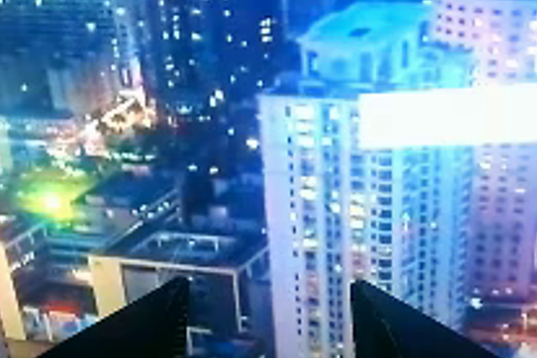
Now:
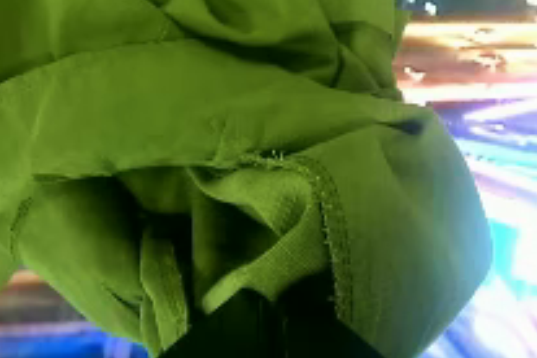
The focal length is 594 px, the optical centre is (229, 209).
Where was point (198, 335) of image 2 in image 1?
on the gripper
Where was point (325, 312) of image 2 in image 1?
on the gripper
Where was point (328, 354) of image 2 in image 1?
on the gripper
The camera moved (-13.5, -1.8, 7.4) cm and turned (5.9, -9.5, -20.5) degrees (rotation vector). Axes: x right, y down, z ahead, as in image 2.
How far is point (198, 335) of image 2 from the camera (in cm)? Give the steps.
Same point in image 1: it moves with the camera, so can't triangulate
Depth by eye: about 12.4 cm
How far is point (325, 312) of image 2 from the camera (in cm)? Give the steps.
Same point in image 1: it moves with the camera, so can't triangulate
Depth by eye: about 12.9 cm
